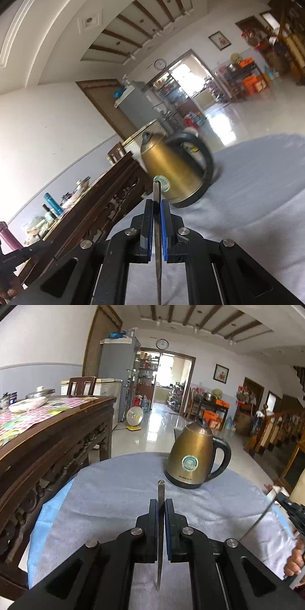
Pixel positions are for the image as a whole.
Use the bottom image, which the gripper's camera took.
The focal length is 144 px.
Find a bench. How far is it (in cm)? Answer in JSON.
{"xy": [116, 492], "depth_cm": 42.3}
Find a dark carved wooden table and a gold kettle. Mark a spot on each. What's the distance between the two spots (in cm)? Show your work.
Dark carved wooden table: pixel (41, 436), depth ≈ 25.4 cm
Gold kettle: pixel (191, 459), depth ≈ 45.2 cm
Gap across the image ≈ 38.6 cm
Depth gap = 45.2 - 25.4 = 19.8 cm
Total distance = sqrt(gap across the image^2 + depth gap^2) = sqrt(38.6^2 + 19.8^2) = 43.4 cm
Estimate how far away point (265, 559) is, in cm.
26.9
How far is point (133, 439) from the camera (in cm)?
220.8
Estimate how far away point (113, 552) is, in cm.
6.2
